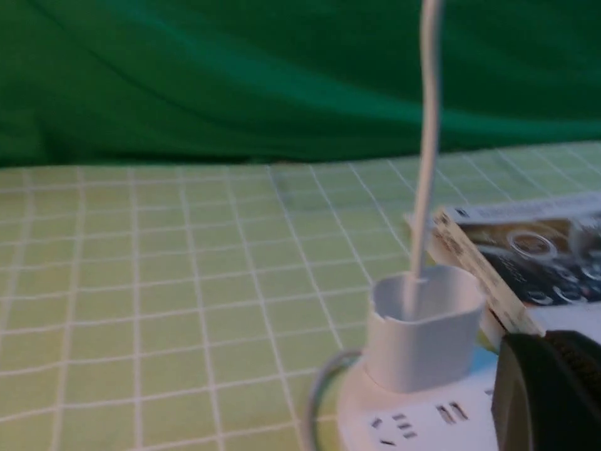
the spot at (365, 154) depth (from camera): 64 cm
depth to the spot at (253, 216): 56 cm
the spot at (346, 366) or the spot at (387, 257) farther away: the spot at (387, 257)
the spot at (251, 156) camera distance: 64 cm
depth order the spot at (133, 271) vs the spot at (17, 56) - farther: the spot at (17, 56)
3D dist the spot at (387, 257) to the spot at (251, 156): 22 cm
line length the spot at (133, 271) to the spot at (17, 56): 25 cm
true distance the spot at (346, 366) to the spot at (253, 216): 21 cm
